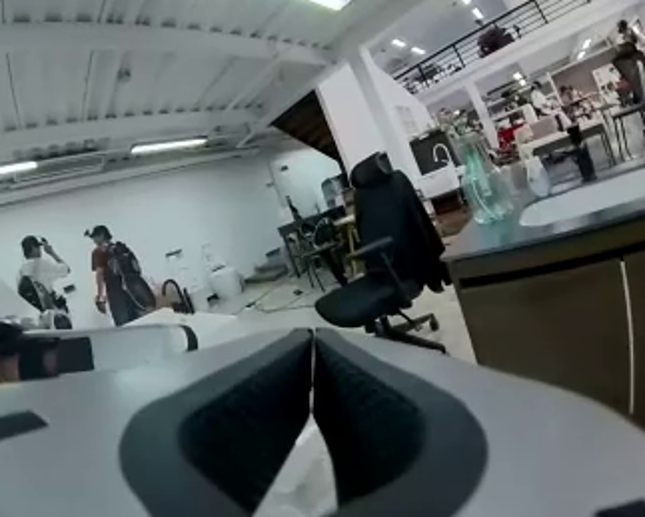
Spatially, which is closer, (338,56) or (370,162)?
(370,162)

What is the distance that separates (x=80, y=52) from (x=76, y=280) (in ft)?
10.950

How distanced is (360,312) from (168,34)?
2684mm

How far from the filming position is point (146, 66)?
2362 mm

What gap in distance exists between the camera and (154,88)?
2831 mm

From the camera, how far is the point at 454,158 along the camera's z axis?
322.8 cm

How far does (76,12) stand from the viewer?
4.341 ft

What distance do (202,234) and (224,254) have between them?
0.504m

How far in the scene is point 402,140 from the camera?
3440 mm

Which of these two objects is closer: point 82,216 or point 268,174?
point 82,216

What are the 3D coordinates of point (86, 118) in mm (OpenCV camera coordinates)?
(-2878, -1539, 2785)

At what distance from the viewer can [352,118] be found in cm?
410.4

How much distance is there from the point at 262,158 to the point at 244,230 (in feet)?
4.458

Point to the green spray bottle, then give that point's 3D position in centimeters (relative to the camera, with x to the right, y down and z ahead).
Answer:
[480, 188], at (48.2, -19.4, 84.6)

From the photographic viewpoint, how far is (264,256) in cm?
543.0

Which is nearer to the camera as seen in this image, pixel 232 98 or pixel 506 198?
pixel 506 198

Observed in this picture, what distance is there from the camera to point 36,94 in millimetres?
1933

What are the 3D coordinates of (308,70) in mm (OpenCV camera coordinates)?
(-183, -2609, 3675)
